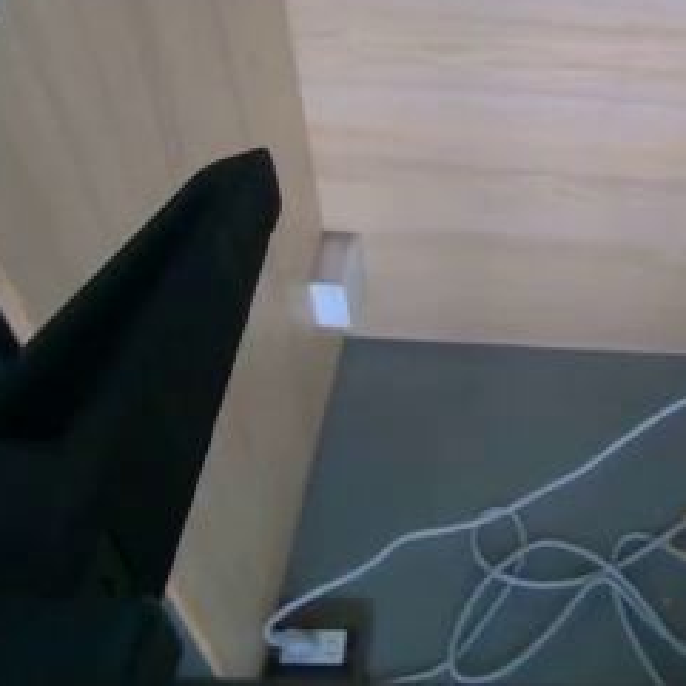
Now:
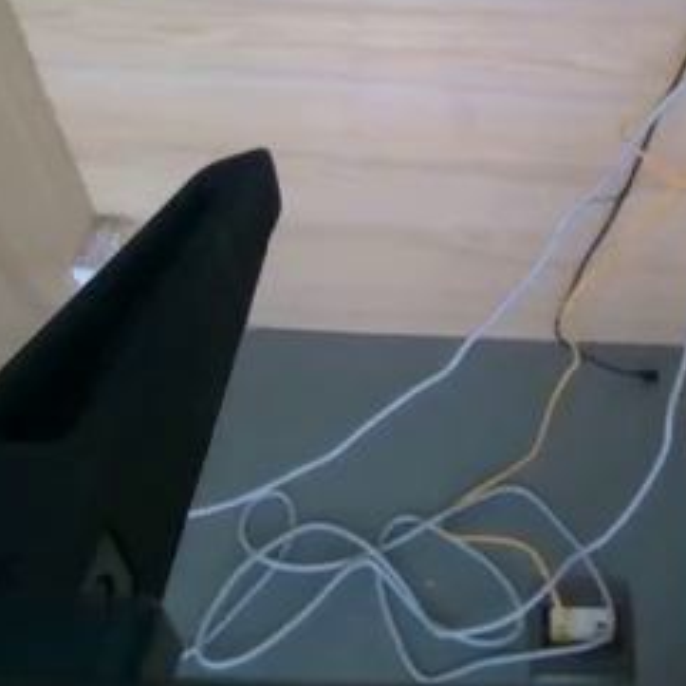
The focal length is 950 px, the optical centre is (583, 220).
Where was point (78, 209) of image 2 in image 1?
[310, 224]
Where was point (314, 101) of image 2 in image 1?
[571, 122]
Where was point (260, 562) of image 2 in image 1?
[498, 578]
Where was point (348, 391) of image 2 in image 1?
[555, 409]
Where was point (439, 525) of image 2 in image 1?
[669, 543]
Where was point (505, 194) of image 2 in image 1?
out of view
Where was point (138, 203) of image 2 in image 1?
[366, 219]
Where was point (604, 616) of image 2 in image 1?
out of view
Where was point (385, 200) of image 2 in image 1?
[617, 220]
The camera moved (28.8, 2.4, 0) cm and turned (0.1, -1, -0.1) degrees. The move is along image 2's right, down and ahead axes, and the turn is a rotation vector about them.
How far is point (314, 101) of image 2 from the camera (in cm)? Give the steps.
Match in image 1: (571, 122)
Lens distortion: small
With the camera's turn undone = (571, 122) rotated by (-0.1, 1, 0.1) degrees = (588, 124)
Parallax in x = 588 - 314 = 274 px
Pixels from centre = 588 - 583 = 5 px
Depth = (focal length * move right - pixels from centre * move ahead) / parallax = (950 * 28.8 - 5 * 0) / 274 = (27360 - 0) / 274 = 27360 / 274 = 99.9 cm
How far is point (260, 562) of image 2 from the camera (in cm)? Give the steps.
Match in image 1: (498, 578)
Lens distortion: small
With the camera's turn undone = (498, 578) rotated by (-0.1, 1, 0.1) degrees = (514, 579)
Parallax in x = 514 - 260 = 254 px
Pixels from centre = 514 - 583 = -69 px
Depth = (focal length * move right - pixels from centre * move ahead) / parallax = (950 * 28.8 - (-69) * 0) / 254 = (27360 - 0) / 254 = 27360 / 254 = 107.7 cm
